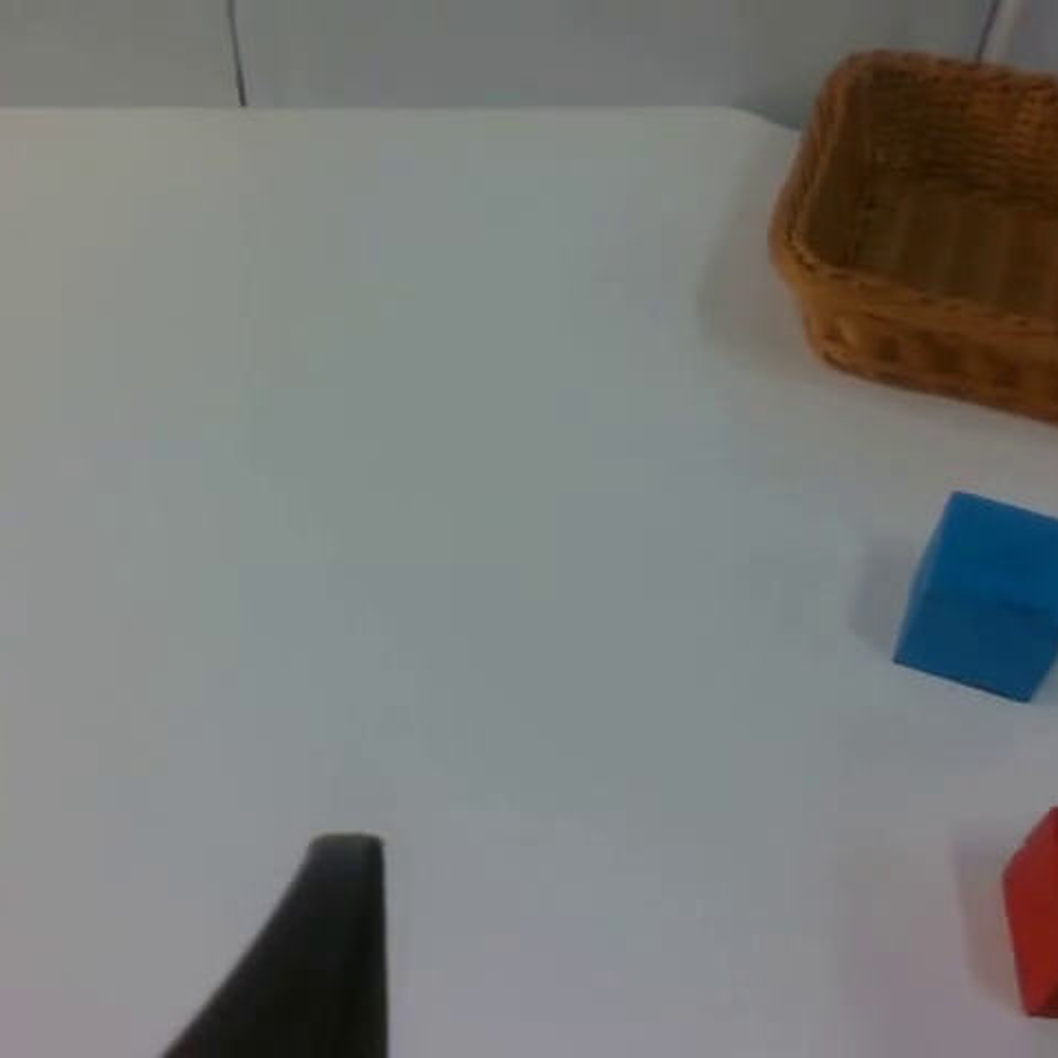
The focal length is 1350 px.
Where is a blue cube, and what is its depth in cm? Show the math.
Location: (992, 596)
Endpoints: (969, 684), (1024, 510)
Size in pixels = sqrt((1024 - 969)^2 + (684 - 510)^2) = 182 px
Physical size: about 6.6 cm
Depth = focal length * physical size / size in pixels = 1350 * 6.6 / 182 = 49.0 cm
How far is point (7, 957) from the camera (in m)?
0.435
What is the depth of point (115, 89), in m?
0.723
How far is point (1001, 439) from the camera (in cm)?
57.9
